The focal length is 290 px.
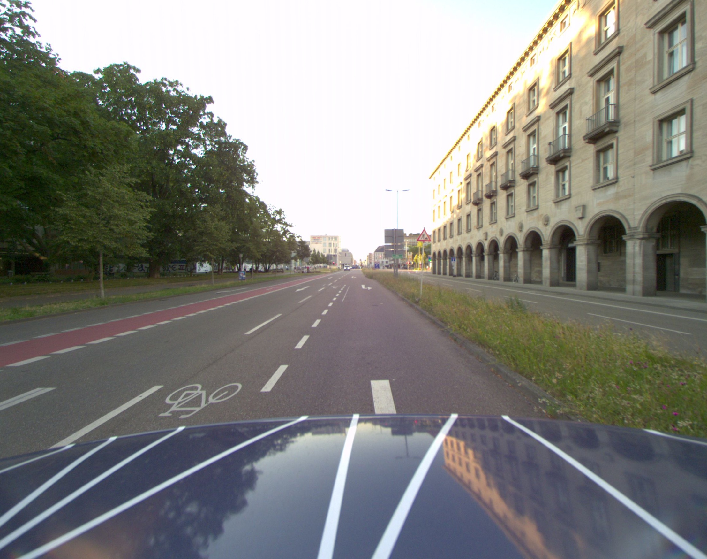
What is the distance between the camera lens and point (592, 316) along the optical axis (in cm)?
1016

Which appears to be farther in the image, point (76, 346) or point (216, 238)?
point (216, 238)

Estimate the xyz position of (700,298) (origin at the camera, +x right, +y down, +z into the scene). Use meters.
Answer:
(17.30, 0.91, 14.36)

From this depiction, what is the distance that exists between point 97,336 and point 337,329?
619 centimetres

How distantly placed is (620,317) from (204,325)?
13.9 metres

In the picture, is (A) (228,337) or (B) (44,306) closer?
(A) (228,337)

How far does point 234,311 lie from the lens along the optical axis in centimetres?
1155

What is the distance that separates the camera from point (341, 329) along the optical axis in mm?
7792

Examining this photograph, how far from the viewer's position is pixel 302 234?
65464mm

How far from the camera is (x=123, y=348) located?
21.2ft

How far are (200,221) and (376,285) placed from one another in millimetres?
16247

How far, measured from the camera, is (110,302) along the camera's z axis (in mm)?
14311

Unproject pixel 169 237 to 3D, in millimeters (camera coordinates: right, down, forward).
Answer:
(-15402, -3549, 24377)

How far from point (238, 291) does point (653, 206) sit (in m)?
24.6

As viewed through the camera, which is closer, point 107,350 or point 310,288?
point 107,350

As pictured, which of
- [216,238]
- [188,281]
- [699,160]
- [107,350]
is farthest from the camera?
[188,281]

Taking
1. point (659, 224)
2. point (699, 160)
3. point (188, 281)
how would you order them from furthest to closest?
point (188, 281) → point (659, 224) → point (699, 160)

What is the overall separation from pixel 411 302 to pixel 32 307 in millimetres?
16235

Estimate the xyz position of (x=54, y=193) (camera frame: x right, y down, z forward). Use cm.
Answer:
(-1323, -383, 1286)

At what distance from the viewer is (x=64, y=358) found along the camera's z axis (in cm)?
584

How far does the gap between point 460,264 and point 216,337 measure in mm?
41471

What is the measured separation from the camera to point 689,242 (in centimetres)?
1566

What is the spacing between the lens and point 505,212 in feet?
95.2
